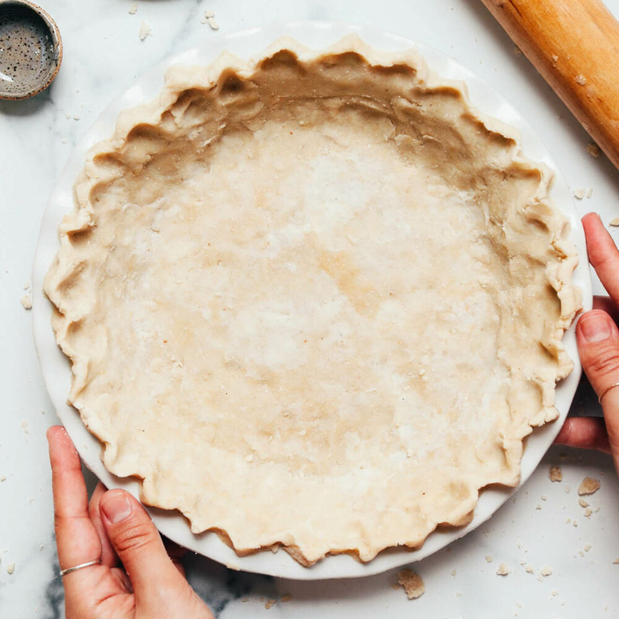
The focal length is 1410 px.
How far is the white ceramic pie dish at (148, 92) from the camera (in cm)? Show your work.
Opposite edges: (31, 298), (593, 298)
Real size ~ 28.6 cm
Apparent size = 593 - 31 = 562 px
Depth = focal length * real size / apparent size = 1410 * 28.6 / 562 = 71.8 cm
